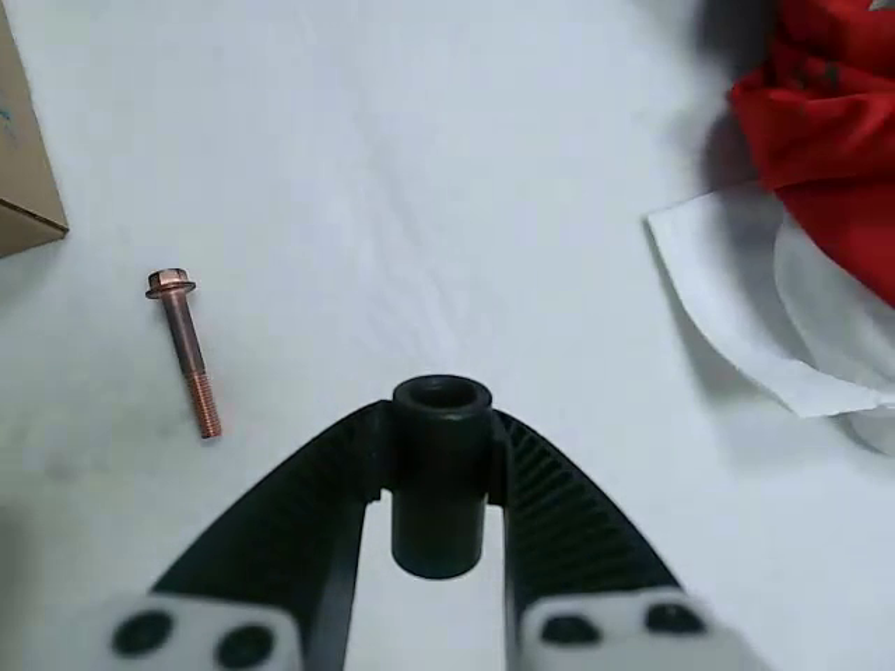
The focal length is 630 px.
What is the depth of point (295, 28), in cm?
29.8
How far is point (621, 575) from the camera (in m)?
0.087
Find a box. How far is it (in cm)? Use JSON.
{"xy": [23, 182], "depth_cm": 26.0}
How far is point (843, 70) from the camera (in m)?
0.248
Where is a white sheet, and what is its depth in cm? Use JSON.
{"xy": [741, 306], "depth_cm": 28.4}
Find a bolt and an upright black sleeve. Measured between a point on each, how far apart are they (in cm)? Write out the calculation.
Bolt: at (185, 350), depth ≈ 27.2 cm
Upright black sleeve: at (441, 474), depth ≈ 12.5 cm
Offset across the image ≈ 11.6 cm
Depth offset = 27.2 - 12.5 = 14.7 cm
Straight-line distance = sqrt(offset across the image^2 + depth offset^2) = sqrt(11.6^2 + 14.7^2) = 18.7 cm
